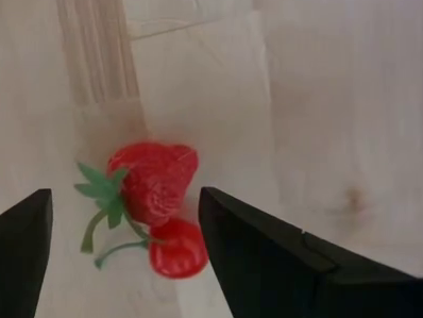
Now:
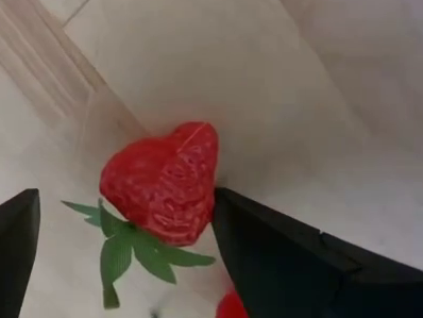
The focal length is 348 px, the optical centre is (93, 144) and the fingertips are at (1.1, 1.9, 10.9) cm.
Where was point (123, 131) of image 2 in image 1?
[132, 132]
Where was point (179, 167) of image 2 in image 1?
[176, 170]
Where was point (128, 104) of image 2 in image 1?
[146, 115]
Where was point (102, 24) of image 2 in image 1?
[159, 54]
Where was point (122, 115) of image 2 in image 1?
[138, 121]
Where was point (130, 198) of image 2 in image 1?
[137, 177]
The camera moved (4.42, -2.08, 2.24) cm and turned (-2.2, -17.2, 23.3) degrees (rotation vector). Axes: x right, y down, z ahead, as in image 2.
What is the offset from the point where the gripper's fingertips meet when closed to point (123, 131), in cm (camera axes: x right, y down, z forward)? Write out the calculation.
In image 1: (132, 132)
Lens distortion: small
Corrected for the turn = (132, 132) rotated by (2.2, 17.2, -23.3) degrees = (230, 79)
Disparity in x = 230 - 123 = 107 px
Pixels from centre = 230 - 93 = 137 px
Depth = (focal length * move right - pixels from centre * move ahead) / disparity = (348 * 4.42 - 137 * 2.24) / 107 = (1538.16 - 306.88) / 107 = 1231.28 / 107 = 11.5 cm
Right of the camera = (x - centre x) * depth / focal length = (123 - 93) * 11.5 / 348 = 1.0 cm
Down from the camera = (y - centre y) * depth / focal length = (131 - 144) * 11.5 / 348 = -0.4 cm
From the fingertips = (right, down, depth) - fingertips = (1.0, -0.4, 11.5) - (1.1, 1.9, 10.9) = (-0.1, -2.3, 0.6) cm
If I closed now, would that point be between the fingertips? no
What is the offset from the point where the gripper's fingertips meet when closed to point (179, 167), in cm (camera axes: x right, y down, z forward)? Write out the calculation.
In image 1: (176, 170)
Lens distortion: small
Corrected for the turn = (176, 170) rotated by (2.2, 17.2, -23.3) degrees = (297, 97)
Disparity in x = 297 - 179 = 118 px
Pixels from centre = 297 - 93 = 204 px
Depth = (focal length * move right - pixels from centre * move ahead) / disparity = (348 * 4.42 - 204 * 2.24) / 118 = (1538.16 - 456.96) / 118 = 1081.2 / 118 = 9.2 cm
Right of the camera = (x - centre x) * depth / focal length = (179 - 93) * 9.2 / 348 = 2.3 cm
Down from the camera = (y - centre y) * depth / focal length = (167 - 144) * 9.2 / 348 = 0.6 cm
From the fingertips = (right, down, depth) - fingertips = (2.3, 0.6, 9.2) - (1.1, 1.9, 10.9) = (1.2, -1.3, -1.7) cm
If I closed now, would that point be between the fingertips? maybe
